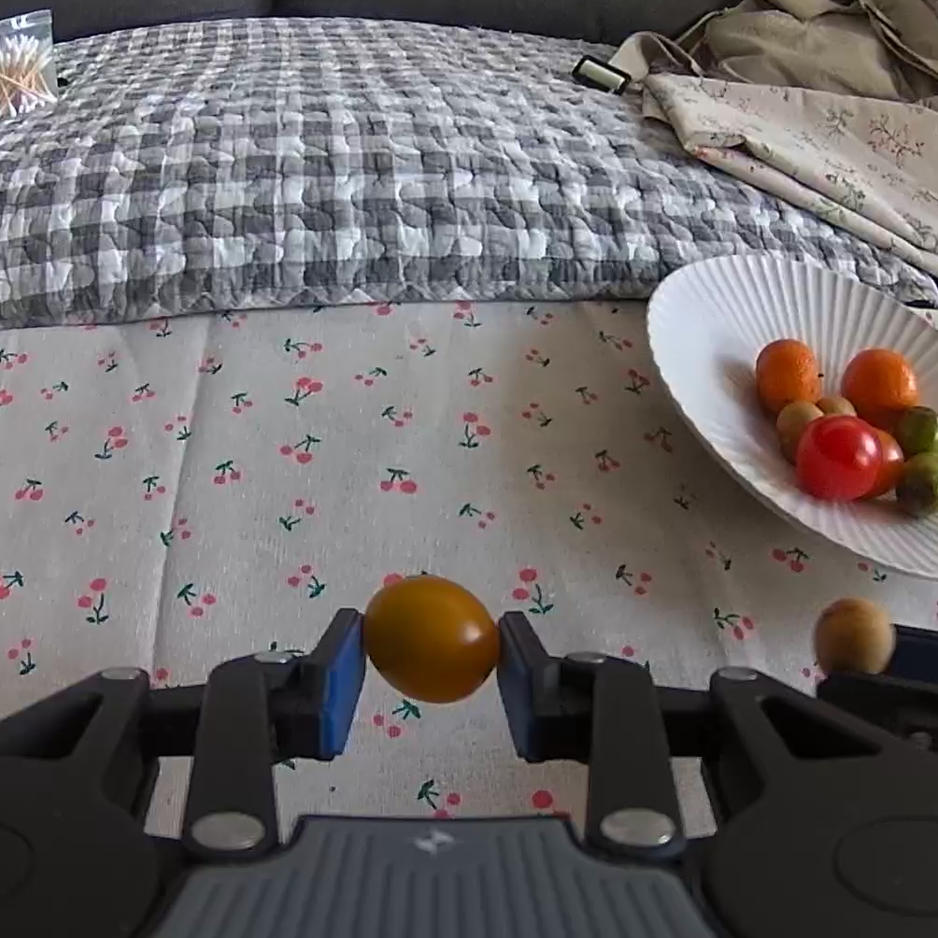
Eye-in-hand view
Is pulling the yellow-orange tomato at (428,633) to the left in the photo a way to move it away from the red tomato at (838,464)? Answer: Yes.
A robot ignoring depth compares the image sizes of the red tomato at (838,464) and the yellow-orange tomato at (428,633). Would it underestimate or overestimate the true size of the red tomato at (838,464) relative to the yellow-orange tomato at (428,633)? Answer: Underestimate.
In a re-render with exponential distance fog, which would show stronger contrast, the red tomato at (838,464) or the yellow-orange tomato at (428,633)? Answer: The yellow-orange tomato.
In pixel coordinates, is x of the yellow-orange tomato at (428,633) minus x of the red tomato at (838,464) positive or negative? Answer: Negative.
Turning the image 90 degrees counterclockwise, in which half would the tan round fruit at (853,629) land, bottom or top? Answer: Top.
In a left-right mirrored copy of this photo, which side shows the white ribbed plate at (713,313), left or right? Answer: Left.
